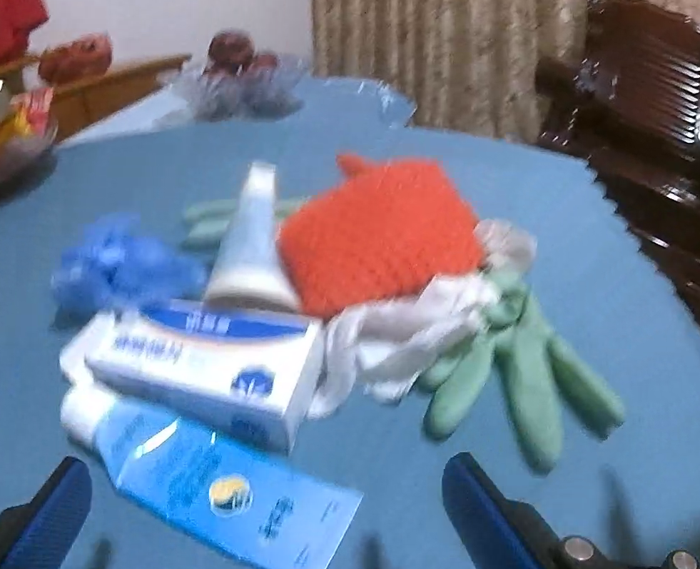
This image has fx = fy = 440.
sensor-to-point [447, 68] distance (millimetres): 2041
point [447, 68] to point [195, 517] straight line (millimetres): 2324
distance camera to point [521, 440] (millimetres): 191
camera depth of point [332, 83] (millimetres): 983
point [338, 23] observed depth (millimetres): 2224
